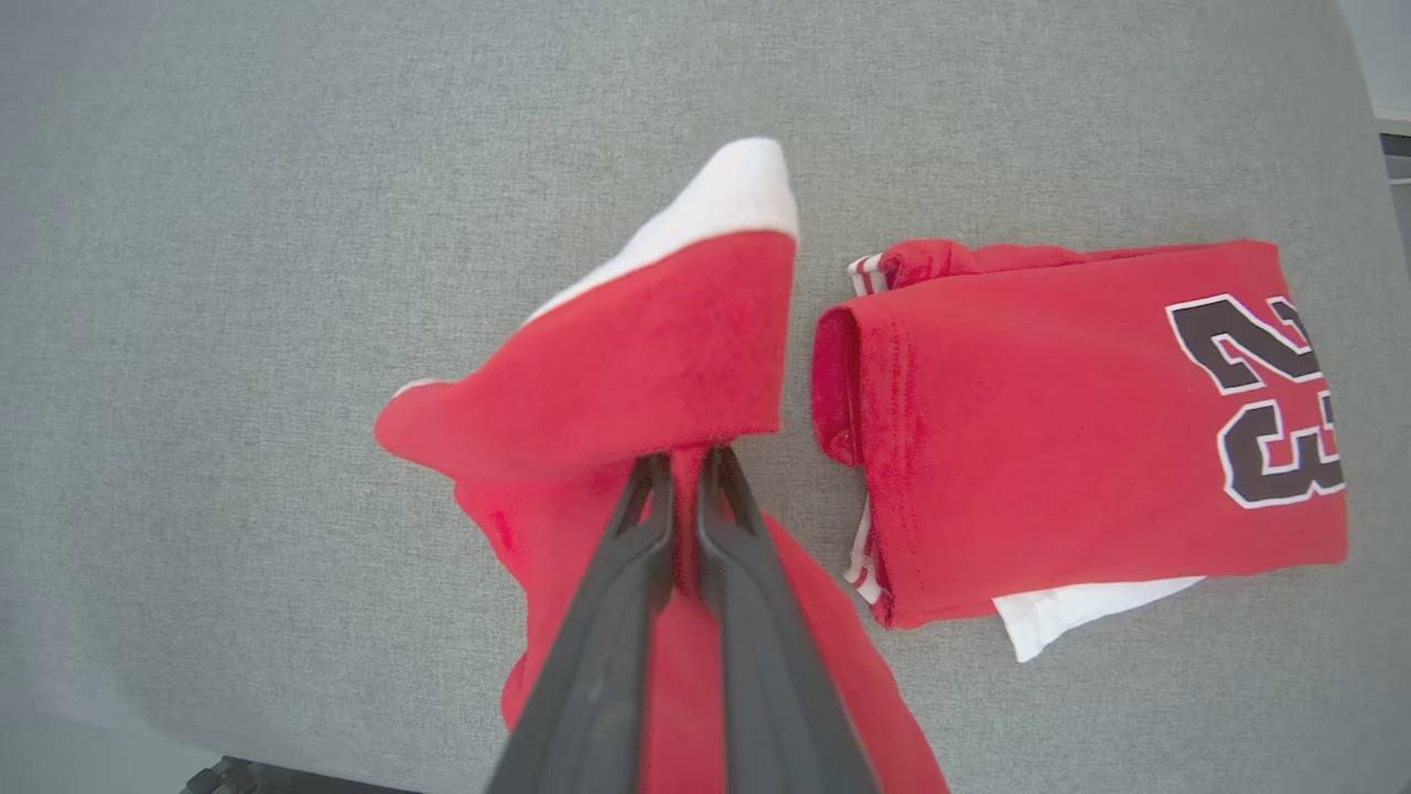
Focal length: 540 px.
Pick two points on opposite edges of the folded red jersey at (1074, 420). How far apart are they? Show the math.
Physical size ≈ 15.4 cm
Opposite edges: (1036, 246), (1116, 611)
Size in pixels = √((1116 − 1036)² + (611 − 246)²) = 374 px
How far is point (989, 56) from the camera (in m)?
0.265
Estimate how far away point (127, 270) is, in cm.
27.0
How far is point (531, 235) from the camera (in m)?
0.255
